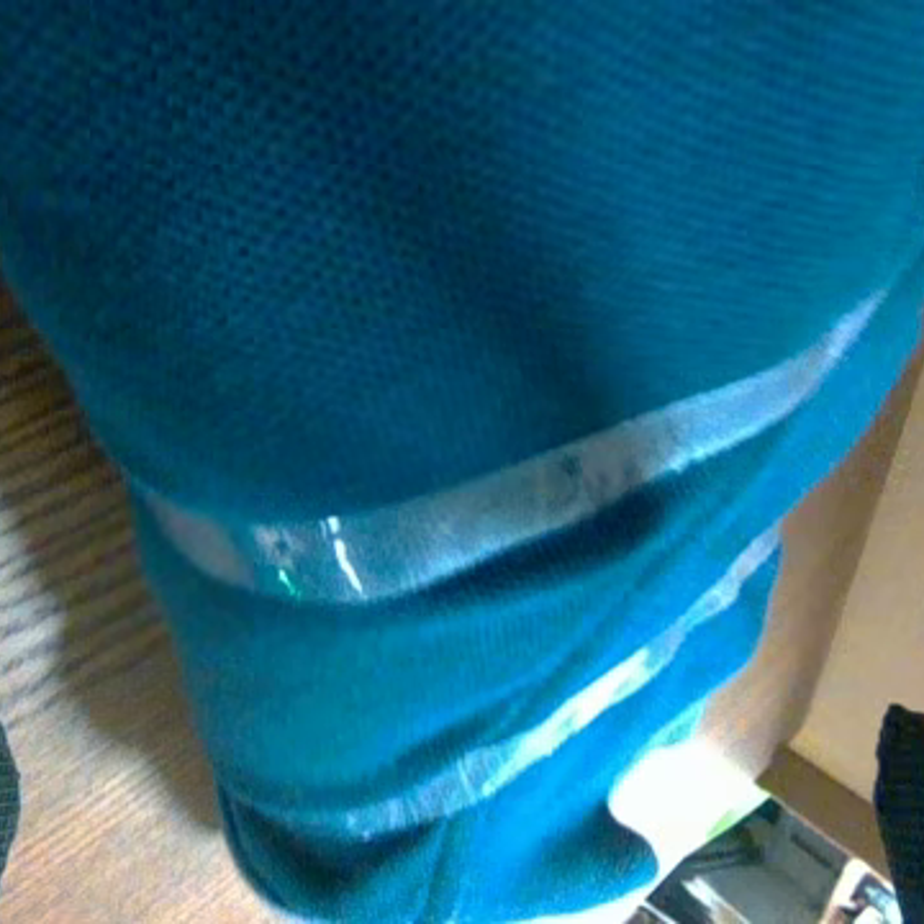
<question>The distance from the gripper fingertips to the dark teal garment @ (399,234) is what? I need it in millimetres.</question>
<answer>61 mm</answer>
